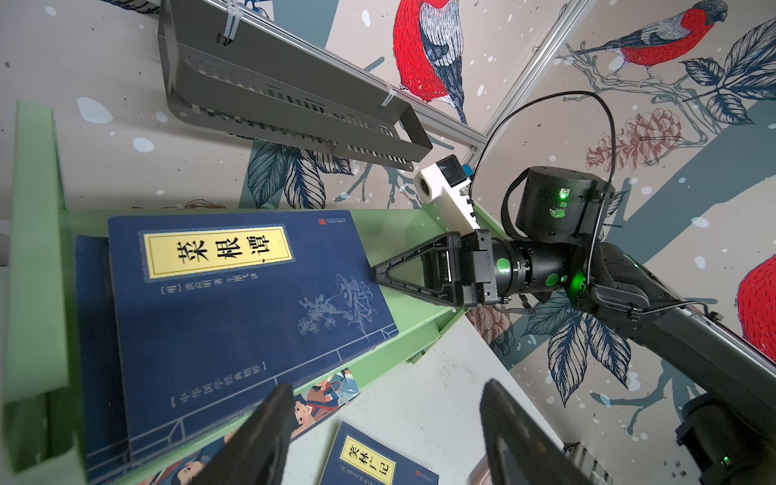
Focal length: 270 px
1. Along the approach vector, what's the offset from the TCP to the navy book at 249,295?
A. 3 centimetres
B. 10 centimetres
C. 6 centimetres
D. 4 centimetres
B. 10 centimetres
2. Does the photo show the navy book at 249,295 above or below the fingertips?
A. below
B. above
B. above
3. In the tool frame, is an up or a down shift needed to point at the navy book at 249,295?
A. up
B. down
B. down
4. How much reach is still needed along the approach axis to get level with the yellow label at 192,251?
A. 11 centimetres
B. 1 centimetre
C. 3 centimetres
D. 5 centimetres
A. 11 centimetres
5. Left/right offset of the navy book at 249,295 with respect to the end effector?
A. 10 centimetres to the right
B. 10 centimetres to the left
B. 10 centimetres to the left
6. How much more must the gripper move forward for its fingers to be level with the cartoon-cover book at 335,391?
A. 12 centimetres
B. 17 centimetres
B. 17 centimetres
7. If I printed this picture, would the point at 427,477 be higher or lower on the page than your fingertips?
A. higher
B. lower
B. lower
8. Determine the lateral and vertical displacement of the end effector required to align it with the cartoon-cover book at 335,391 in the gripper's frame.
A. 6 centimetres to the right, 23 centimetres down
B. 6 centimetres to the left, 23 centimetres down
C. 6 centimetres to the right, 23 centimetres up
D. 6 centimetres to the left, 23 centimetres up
B. 6 centimetres to the left, 23 centimetres down
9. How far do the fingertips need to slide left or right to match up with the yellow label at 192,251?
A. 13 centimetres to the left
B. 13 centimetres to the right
A. 13 centimetres to the left
